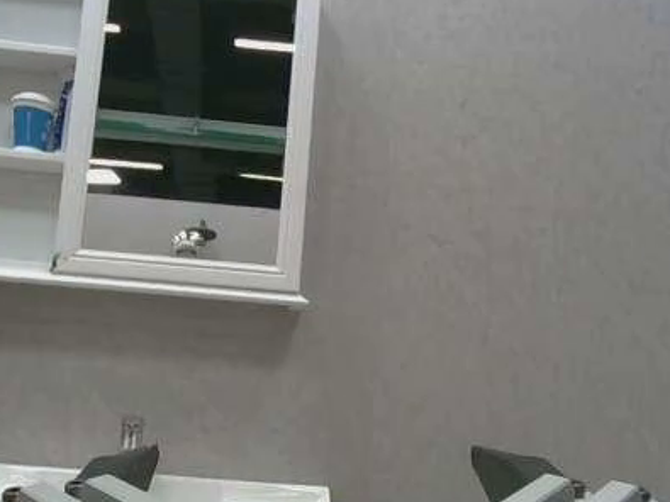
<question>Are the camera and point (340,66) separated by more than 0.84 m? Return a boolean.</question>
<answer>True</answer>
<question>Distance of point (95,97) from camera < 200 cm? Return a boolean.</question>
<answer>True</answer>
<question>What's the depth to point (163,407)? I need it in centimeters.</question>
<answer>131.6 cm.</answer>
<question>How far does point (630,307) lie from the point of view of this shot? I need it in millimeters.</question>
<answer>1486 mm.</answer>
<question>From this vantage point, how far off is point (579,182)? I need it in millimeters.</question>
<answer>1514 mm.</answer>
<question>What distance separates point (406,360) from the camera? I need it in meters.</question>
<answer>1.401 m.</answer>
